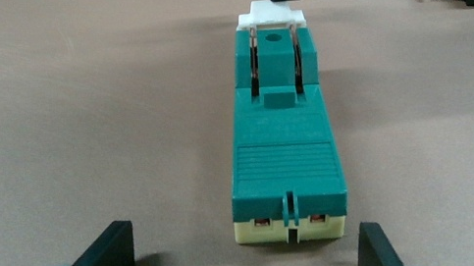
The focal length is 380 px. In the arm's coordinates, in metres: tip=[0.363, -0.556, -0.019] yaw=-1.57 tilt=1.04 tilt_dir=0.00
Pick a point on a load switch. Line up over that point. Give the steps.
Load switch: pixel (285, 127)
Going straight down, the gripper lands at: (245, 244)
Offset right in the image ≈ 0.019 m
Offset up in the image ≈ 0.031 m
Image right, in the arm's axes = (cos(yaw), sin(yaw)) = (cos(-1.57), sin(-1.57)) = (0.001, -1.000)
Image up, in the arm's axes = (-sin(yaw), cos(yaw)) = (1.000, 0.001)
Move = offset right × image right + offset up × image up = 0.019 × (0.001, -1.000) + 0.031 × (1.000, 0.001) = (0.031, -0.019) m
Goal = tip + move = (0.363, -0.556) + (0.031, -0.019) = (0.394, -0.575) m
Distance to move = √(0.031² + (-0.019)²) = 0.036 m
Lined up to begin with (within 0.02 m)? 0.036 ≥ 0.02, so no
